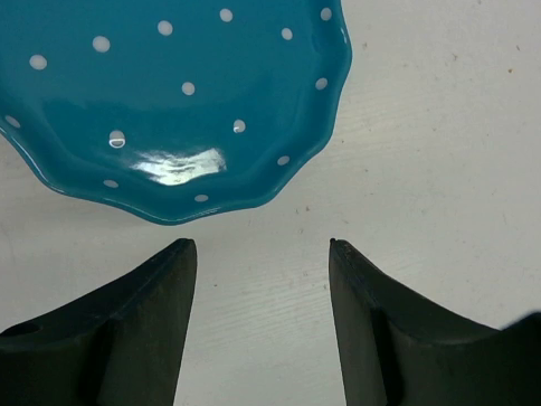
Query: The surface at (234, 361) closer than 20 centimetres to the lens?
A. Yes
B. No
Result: B.
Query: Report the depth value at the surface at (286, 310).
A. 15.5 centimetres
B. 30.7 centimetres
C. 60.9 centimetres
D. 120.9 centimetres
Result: B.
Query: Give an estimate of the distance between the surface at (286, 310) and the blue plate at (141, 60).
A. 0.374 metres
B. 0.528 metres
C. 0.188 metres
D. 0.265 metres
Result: C.
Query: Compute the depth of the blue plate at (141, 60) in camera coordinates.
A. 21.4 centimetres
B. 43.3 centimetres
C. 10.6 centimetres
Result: A.
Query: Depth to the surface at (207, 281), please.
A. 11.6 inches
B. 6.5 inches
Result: A.
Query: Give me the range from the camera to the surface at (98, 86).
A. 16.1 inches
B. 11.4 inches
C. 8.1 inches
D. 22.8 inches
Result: C.
